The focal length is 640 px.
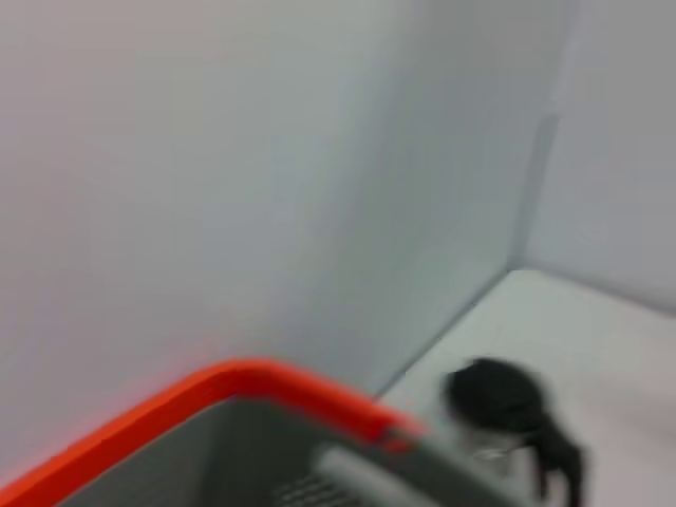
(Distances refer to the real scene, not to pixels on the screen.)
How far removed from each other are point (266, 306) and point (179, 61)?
188mm

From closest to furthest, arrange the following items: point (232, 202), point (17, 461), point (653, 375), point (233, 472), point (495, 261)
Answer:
point (17, 461)
point (232, 202)
point (233, 472)
point (653, 375)
point (495, 261)

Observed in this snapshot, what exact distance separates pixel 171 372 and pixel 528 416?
25.9 centimetres

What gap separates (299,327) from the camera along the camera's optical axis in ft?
1.609

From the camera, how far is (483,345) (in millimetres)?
716

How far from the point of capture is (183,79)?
320mm

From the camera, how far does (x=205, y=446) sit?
419 millimetres

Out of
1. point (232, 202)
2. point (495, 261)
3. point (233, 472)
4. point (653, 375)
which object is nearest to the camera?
point (232, 202)

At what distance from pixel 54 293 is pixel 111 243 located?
0.036 meters

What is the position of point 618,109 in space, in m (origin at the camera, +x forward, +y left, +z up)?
(0.734, -0.324, 0.168)

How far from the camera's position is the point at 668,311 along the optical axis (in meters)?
0.782

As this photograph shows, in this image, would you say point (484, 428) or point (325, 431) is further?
point (484, 428)

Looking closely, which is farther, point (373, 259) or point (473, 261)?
point (473, 261)

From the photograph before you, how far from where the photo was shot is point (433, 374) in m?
0.675

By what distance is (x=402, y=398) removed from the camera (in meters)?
0.643

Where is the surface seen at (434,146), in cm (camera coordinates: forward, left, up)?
(55.7, -8.9, 9.7)

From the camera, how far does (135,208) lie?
32.8cm

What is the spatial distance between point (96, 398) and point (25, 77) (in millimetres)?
177

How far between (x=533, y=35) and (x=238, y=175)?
1.323 feet

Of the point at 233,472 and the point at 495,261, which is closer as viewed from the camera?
the point at 233,472

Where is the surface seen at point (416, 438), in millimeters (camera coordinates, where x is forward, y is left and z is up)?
(356, -47, -100)

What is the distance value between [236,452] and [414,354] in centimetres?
30.1

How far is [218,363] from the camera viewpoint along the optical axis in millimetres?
422
